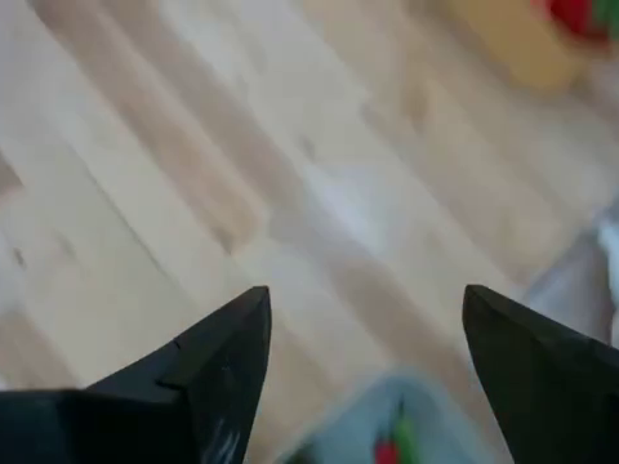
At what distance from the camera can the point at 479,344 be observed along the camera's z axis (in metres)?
0.10

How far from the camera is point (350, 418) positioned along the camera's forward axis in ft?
0.96

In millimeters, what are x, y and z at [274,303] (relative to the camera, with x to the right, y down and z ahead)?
(-26, 53, 311)

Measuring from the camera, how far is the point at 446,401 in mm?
295

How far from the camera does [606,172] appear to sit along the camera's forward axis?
1.092 ft

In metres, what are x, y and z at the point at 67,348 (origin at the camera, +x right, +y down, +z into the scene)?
(-0.173, 0.083, 0.304)

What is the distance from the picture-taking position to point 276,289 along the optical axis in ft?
1.03

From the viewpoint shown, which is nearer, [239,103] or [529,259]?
[529,259]

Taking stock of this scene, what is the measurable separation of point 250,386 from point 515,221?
0.973 feet

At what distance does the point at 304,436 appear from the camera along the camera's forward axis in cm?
29.0

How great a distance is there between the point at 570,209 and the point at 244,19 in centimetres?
31.4

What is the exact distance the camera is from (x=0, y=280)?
315mm

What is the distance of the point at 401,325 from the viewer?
307 mm

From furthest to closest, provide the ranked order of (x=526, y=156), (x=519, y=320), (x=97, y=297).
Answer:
(x=526, y=156) → (x=97, y=297) → (x=519, y=320)

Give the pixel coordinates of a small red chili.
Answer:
(388, 453)

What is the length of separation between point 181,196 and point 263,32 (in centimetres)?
15.8

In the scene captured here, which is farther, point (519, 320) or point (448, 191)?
point (448, 191)

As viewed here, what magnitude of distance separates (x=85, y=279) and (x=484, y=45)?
0.37 meters
